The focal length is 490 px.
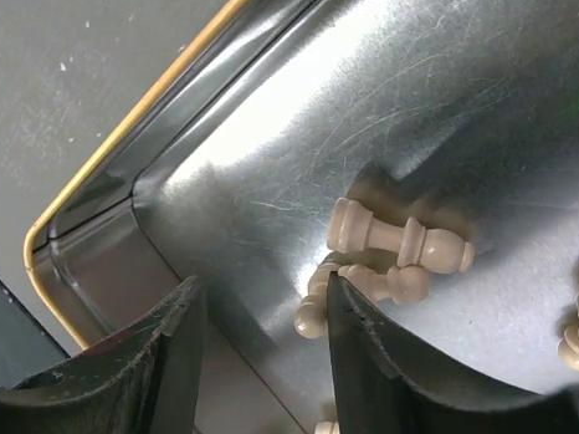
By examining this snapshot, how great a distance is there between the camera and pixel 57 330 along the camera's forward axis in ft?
0.842

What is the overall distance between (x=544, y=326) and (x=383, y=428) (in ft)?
0.321

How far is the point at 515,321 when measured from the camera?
0.503ft

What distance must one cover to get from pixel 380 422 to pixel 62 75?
0.575 feet

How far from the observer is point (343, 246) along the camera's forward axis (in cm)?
15.1

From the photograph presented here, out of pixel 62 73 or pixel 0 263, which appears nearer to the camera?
pixel 62 73

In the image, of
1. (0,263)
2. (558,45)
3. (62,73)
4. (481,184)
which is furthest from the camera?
(0,263)

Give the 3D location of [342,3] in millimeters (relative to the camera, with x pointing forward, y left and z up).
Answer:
(135, -15, 59)

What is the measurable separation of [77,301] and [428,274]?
0.383ft

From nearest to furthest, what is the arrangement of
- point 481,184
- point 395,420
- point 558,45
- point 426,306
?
point 395,420 < point 558,45 < point 481,184 < point 426,306

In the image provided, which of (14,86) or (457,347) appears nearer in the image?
(457,347)

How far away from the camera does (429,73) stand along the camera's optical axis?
0.134 meters

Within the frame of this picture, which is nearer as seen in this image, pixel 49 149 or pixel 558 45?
pixel 558 45

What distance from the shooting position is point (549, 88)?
4.91 inches

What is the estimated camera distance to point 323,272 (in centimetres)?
16.5

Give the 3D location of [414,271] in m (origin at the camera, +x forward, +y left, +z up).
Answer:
(0.144, -0.037, -0.016)

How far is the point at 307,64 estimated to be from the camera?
146 millimetres

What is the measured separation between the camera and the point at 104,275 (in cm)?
17.5

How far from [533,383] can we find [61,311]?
0.511 ft

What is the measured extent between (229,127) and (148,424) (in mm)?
108

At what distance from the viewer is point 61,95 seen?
192mm

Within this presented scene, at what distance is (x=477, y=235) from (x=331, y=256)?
48mm

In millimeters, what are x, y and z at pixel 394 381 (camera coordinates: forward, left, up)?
(74, -16, -25)
